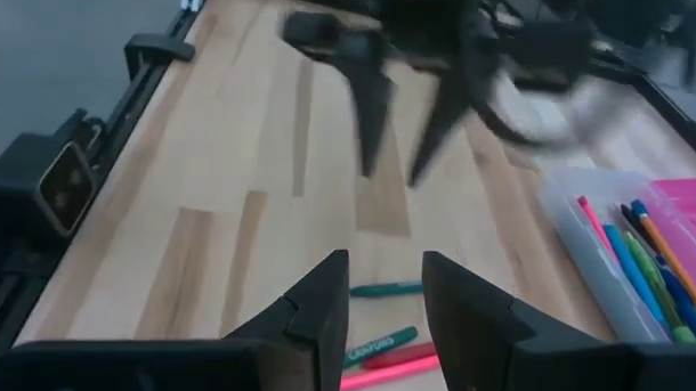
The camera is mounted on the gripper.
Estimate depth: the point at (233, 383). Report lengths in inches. 1.4
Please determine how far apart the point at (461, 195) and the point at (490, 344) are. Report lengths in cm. 29.9
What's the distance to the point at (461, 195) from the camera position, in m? 0.350
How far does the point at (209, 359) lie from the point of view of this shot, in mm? 35
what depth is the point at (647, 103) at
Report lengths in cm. 62.6
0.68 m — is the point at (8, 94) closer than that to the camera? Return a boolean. False
